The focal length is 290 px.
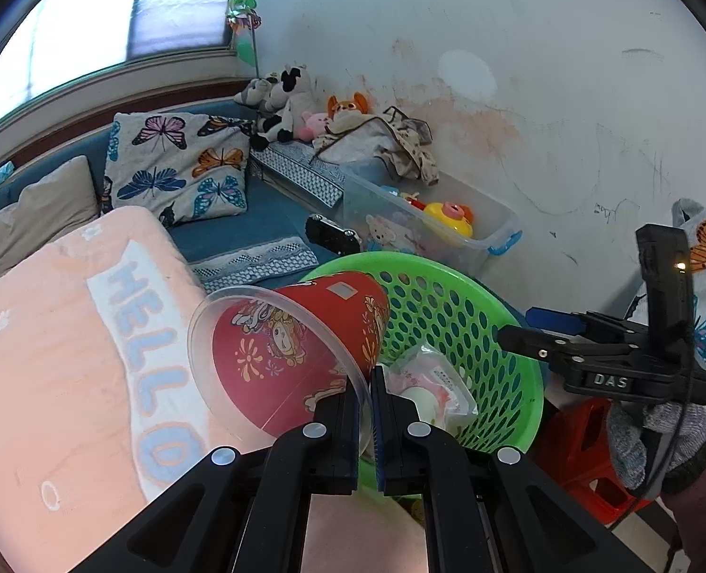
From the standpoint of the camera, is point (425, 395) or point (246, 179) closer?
point (425, 395)

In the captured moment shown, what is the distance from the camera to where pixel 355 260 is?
32.9 centimetres

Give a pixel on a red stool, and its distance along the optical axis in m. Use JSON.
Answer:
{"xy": [584, 457], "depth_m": 0.511}

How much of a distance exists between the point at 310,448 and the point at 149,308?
271 millimetres

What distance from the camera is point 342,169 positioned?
27.95 inches

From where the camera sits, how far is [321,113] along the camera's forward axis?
3.306ft

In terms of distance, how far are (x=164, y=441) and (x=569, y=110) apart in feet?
3.10

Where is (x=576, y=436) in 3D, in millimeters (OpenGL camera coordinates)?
(683, -449, -604)

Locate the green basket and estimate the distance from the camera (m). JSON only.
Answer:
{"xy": [456, 306], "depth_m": 0.356}

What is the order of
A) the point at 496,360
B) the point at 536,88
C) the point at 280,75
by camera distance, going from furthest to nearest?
the point at 280,75
the point at 536,88
the point at 496,360

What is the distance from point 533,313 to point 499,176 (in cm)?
64.4

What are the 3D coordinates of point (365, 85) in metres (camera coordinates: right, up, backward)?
(0.039, 0.741, -0.884)

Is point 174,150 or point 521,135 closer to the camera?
point 521,135

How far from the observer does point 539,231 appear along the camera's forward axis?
0.69 m

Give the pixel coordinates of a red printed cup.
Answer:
(295, 348)

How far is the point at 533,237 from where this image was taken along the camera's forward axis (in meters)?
0.71

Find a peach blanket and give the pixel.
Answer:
(63,348)

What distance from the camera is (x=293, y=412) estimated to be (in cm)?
13.6

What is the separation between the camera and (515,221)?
68.5 centimetres

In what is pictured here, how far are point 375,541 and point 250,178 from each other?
4.284 feet

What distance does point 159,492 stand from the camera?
13.3cm
